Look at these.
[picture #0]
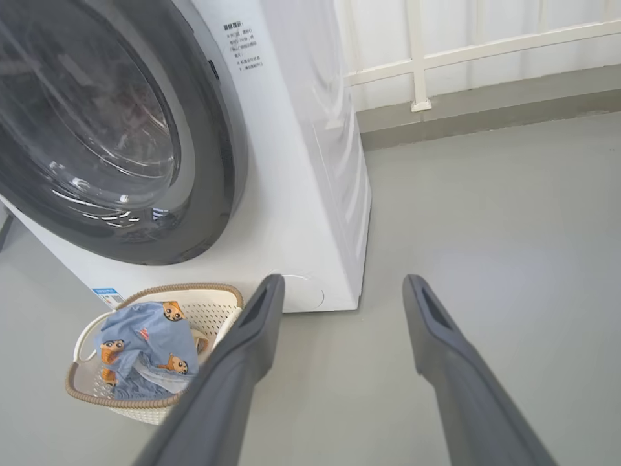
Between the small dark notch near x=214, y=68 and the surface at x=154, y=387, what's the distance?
19.8 in
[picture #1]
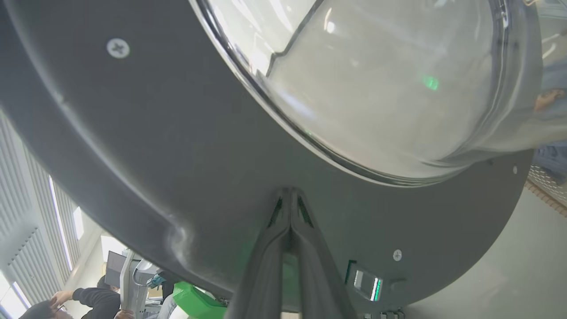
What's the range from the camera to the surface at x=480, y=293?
15.4 in
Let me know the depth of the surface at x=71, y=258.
114.2 in
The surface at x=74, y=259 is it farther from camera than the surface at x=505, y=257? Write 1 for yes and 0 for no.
1
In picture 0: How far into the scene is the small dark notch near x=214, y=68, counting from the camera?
13.3 in
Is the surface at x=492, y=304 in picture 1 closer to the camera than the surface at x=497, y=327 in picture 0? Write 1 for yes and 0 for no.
1
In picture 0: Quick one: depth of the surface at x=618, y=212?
23.1 in
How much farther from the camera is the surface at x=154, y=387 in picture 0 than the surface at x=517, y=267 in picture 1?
7.4 in
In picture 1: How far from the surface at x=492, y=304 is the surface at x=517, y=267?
3.1 in
